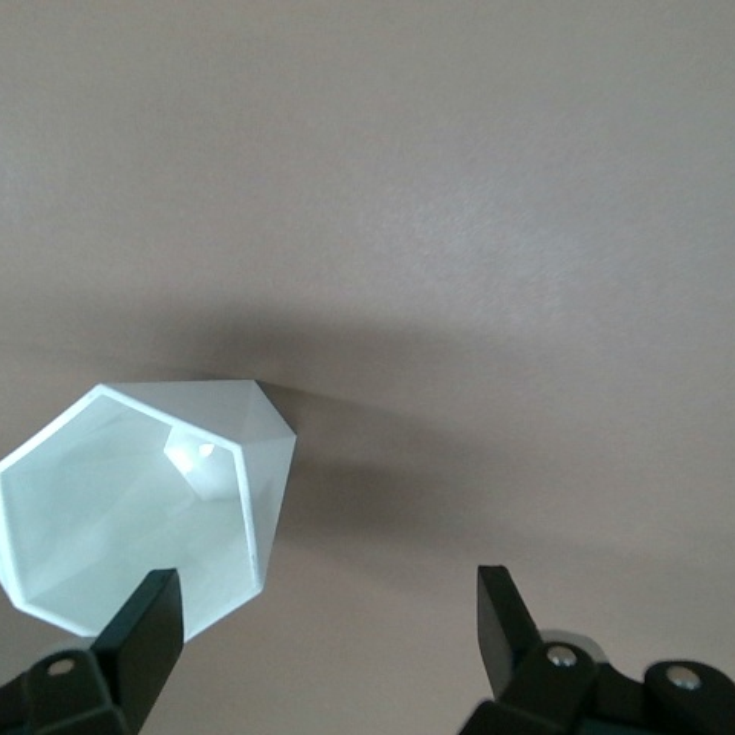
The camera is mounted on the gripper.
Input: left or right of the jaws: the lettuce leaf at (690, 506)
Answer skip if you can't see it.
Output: skip
